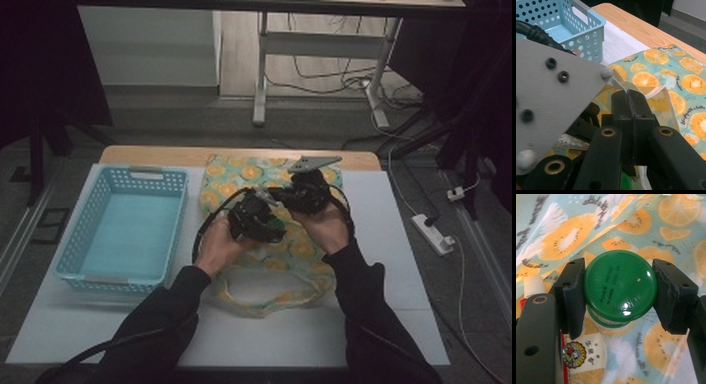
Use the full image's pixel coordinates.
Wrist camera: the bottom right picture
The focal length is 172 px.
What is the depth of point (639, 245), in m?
0.186
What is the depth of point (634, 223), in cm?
19.7
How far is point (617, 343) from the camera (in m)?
0.150
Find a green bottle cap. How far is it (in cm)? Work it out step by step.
Position in the image: (620, 287)
Edge pixels: (611, 250), (629, 323)
Span in the image = sqrt((629 - 611)^2 + (323 - 250)^2) = 75 px
True span: about 4.4 cm
Depth = focal length * true span / span in the image = 172 * 4.4 / 75 = 10.1 cm
